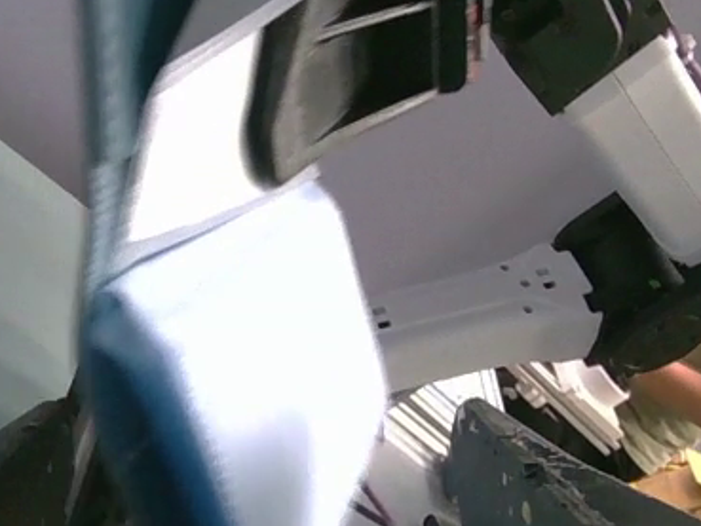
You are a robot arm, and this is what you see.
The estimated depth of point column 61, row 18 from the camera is 68.1 centimeters.
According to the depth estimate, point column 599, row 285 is 49.6 centimeters from the camera.
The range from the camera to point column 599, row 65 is 32.9 centimeters.
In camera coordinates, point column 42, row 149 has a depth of 70.9 centimeters.
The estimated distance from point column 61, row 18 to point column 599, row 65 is 50.6 centimeters.
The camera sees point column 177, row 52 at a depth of 12.8 centimeters.
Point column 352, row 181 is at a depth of 77.0 centimeters.
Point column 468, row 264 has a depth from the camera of 82.6 centimeters.
